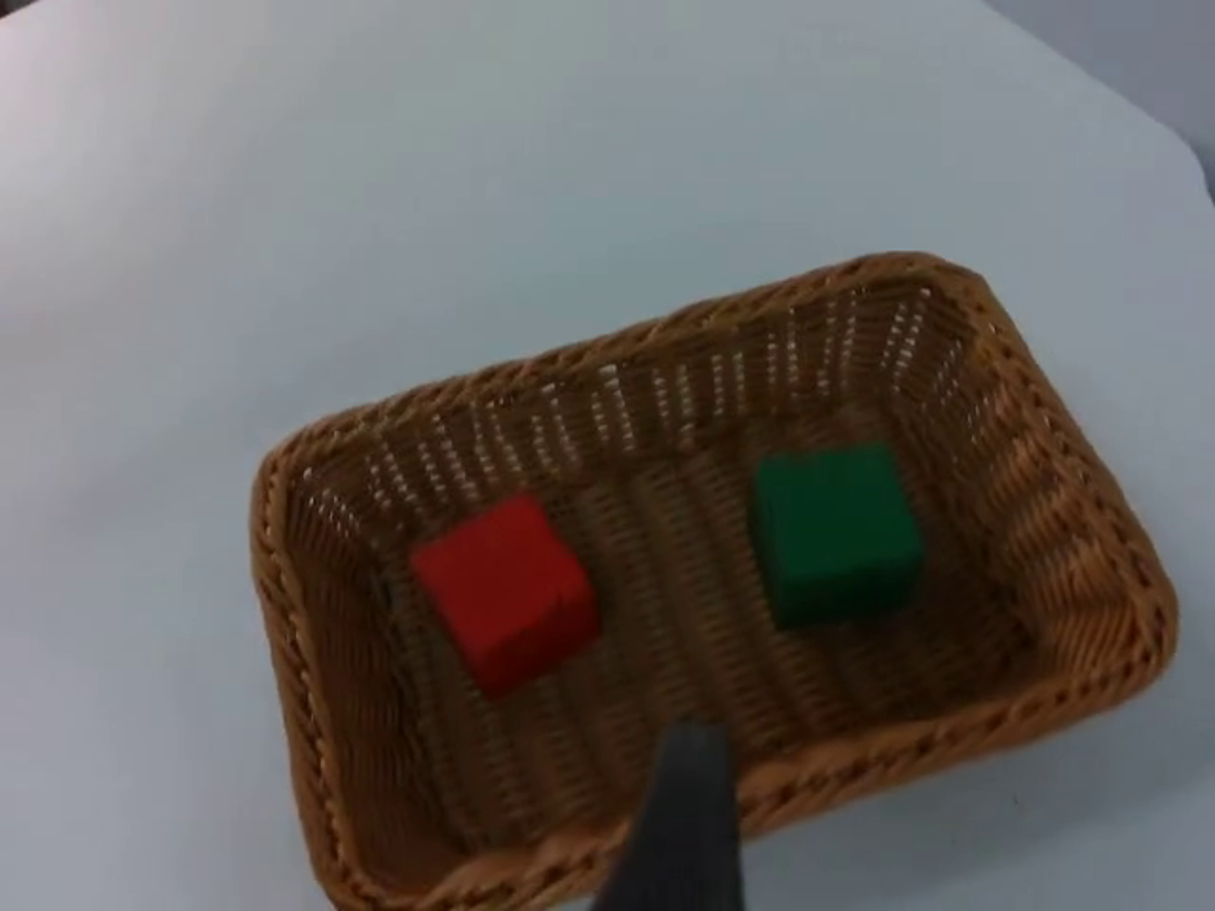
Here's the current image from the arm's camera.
For the red cube near (507, 587), the width is 5.0 cm.
For the green cube near (838, 541), the width is 5.8 cm.
The red cube near (507, 587) is at a depth of 40.4 cm.
